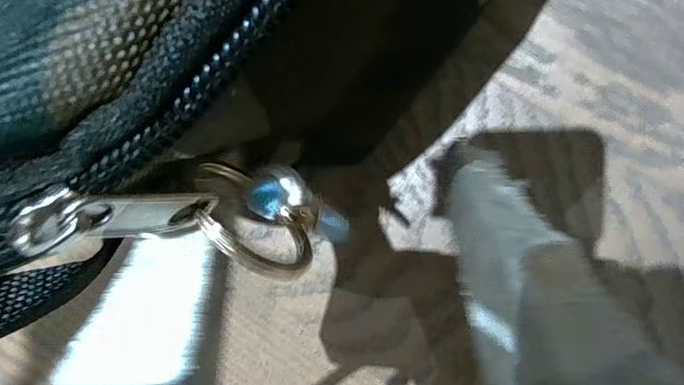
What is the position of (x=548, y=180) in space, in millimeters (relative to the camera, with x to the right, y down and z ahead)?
(88, -5, 230)

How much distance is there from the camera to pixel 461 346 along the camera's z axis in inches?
9.58

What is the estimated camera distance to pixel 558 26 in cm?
22.1

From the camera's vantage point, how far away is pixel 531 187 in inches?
8.93

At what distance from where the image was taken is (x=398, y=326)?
24.8 centimetres

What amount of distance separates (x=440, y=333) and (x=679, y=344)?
98 millimetres

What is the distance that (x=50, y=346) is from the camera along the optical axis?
282 mm

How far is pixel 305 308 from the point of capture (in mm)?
254

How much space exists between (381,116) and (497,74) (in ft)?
0.169

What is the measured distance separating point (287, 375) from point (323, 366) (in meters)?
0.020

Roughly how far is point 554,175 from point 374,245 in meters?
0.083

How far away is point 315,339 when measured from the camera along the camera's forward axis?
0.255 meters

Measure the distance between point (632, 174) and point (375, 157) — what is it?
108 millimetres

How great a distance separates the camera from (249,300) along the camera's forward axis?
0.852 ft

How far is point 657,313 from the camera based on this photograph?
0.758 ft

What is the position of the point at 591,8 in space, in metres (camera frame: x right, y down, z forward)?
(0.101, -0.075, 0.219)

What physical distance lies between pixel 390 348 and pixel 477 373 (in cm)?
4.0

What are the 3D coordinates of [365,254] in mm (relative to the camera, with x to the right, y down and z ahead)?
(10, 29, 246)
